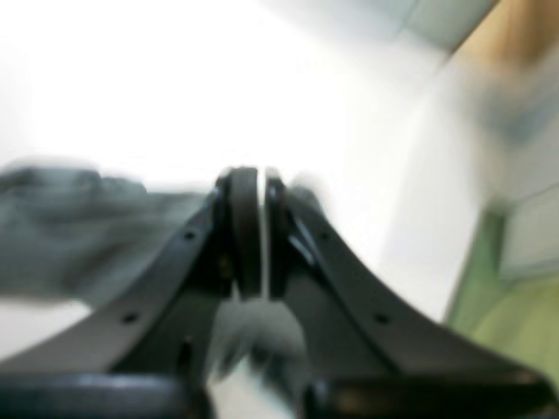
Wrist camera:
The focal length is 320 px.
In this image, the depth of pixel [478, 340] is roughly 42.5 cm.
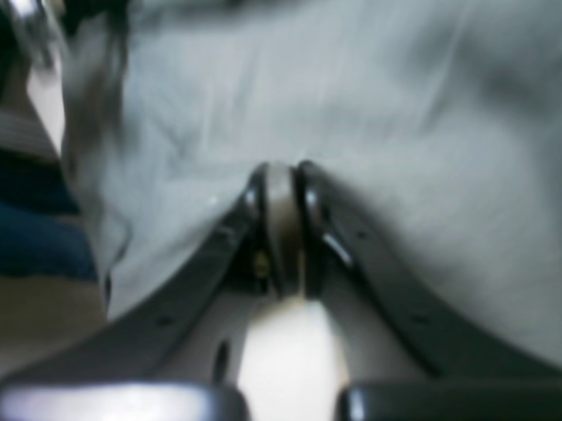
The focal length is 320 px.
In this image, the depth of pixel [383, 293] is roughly 6.2 cm.
